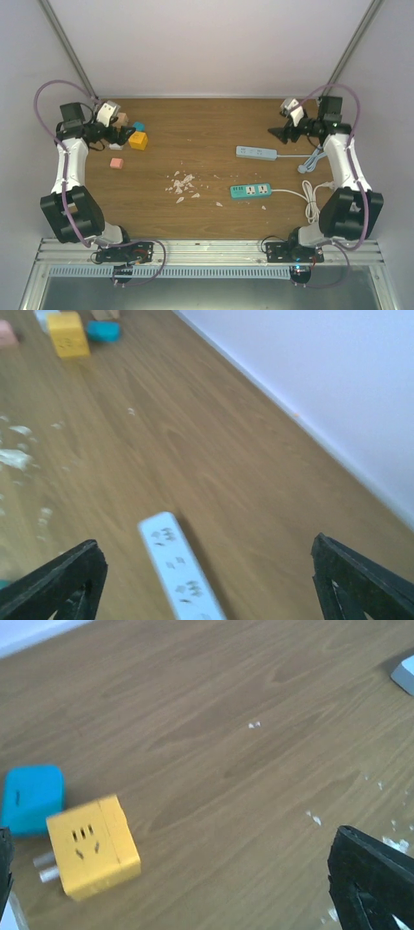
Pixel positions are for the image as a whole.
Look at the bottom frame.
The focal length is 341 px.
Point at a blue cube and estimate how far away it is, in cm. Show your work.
Position in the image: (31, 798)
Edges: (32, 766), (32, 835)
Apparent size = 835 - 766 = 69 px
True size ~ 6.7 cm
Distance = focal length * true size / apparent size = 341 * 6.7 / 69 = 33.1 cm
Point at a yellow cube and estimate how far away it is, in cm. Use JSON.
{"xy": [95, 846], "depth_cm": 25.6}
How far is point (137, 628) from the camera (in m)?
0.48
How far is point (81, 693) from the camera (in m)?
0.41
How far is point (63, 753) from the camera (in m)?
0.36
